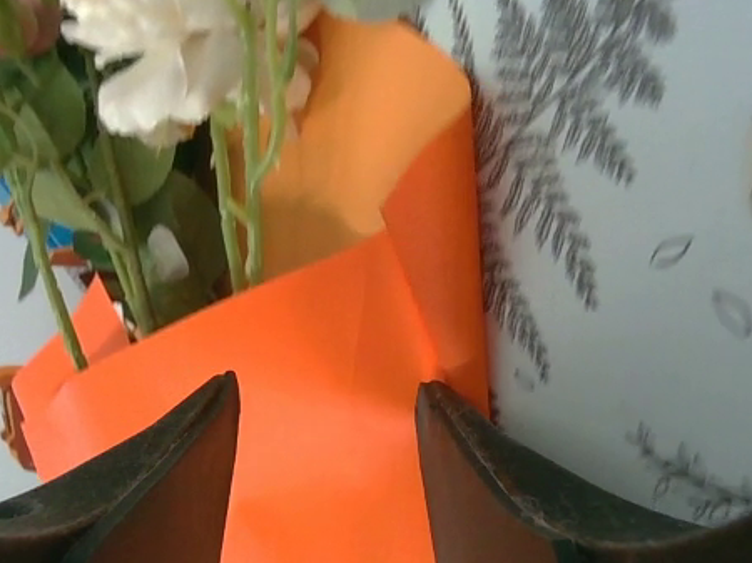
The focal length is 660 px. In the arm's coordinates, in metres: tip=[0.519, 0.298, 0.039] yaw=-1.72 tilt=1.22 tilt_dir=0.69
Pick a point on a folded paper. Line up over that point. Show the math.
Folded paper: pixel (331, 465)
Going straight down, the gripper lands at: (379, 386)
Error right in the image ≈ -0.014 m
Error up in the image ≈ -0.024 m
Image right, in the arm's axes = (cos(yaw), sin(yaw)) = (cos(-1.72), sin(-1.72)) = (-0.149, -0.989)
Image up, in the arm's axes = (-sin(yaw), cos(yaw)) = (0.989, -0.149)
Move = error right · image right + error up · image up = -0.014 · (-0.149, -0.989) + (-0.024) · (0.989, -0.149) = (-0.022, 0.017) m
Goal = tip + move = (0.519, 0.298) + (-0.022, 0.017) = (0.497, 0.315) m
Length of the move = √((-0.022)² + 0.017²) = 0.028 m
Lined up before moving (within 0.02 m)? 0.028 ≥ 0.02, so no
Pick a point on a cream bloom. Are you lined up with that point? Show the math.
Cream bloom: pixel (156, 29)
Going straight down, the gripper lands at: (379, 386)
Error right in the image ≈ -0.053 m
Error up in the image ≈ 0.086 m
Image right, in the arm's axes = (cos(yaw), sin(yaw)) = (cos(-1.72), sin(-1.72)) = (-0.149, -0.989)
Image up, in the arm's axes = (-sin(yaw), cos(yaw)) = (0.989, -0.149)
Move = error right · image right + error up · image up = -0.053 · (-0.149, -0.989) + 0.086 · (0.989, -0.149) = (0.093, 0.040) m
Goal = tip + move = (0.519, 0.298) + (0.093, 0.040) = (0.612, 0.338) m
Length of the move = √(0.093² + 0.040²) = 0.101 m
Lined up (within 0.02 m)? 0.101 ≥ 0.02, so no
